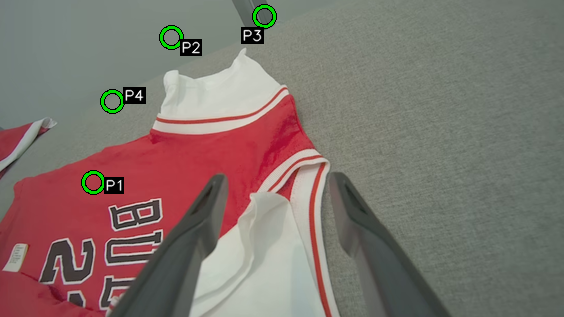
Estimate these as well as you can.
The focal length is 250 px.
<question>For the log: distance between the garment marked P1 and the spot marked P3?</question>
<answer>About 553 mm apart.</answer>
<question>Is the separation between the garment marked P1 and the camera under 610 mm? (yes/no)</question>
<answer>Yes</answer>
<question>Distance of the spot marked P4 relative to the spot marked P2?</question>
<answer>My estimate is 312 mm.</answer>
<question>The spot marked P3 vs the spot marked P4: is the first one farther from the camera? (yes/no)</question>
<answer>Yes</answer>
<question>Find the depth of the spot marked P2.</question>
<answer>647 mm from the camera.</answer>
